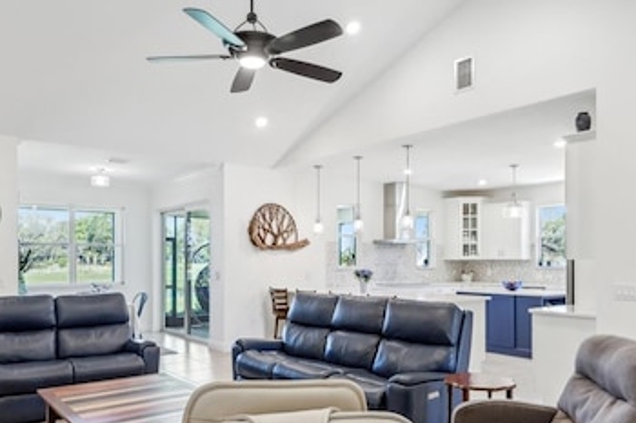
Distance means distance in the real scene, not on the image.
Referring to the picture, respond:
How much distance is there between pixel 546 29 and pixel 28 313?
502 cm

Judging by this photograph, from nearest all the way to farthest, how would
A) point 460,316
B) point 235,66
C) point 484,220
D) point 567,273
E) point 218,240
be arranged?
point 460,316, point 567,273, point 235,66, point 218,240, point 484,220

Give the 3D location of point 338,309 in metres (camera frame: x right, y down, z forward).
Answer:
(0.18, 0.88, 4.72)

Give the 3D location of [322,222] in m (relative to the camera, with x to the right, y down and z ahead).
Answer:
(0.06, 0.20, 8.37)

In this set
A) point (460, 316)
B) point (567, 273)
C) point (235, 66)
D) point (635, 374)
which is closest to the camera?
point (635, 374)

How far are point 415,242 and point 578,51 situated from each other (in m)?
5.16

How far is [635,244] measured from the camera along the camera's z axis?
13.3 ft

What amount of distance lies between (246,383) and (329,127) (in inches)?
238

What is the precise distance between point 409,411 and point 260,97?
410cm

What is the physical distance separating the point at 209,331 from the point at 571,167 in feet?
17.6

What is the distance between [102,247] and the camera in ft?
30.7

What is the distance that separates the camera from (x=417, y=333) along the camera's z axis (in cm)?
407

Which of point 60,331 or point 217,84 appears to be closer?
point 60,331

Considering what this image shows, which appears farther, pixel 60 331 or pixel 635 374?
pixel 60 331

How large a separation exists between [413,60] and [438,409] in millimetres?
3714

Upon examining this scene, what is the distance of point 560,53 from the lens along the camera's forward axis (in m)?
4.62

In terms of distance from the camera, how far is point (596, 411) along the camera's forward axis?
2.34m

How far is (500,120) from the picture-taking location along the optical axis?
17.4ft

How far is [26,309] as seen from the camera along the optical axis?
15.2ft

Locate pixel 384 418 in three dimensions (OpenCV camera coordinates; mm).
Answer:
(132, 415, 1047)

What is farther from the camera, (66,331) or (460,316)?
(66,331)

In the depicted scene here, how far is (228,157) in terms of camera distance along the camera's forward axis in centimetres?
751

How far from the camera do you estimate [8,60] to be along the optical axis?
198 inches
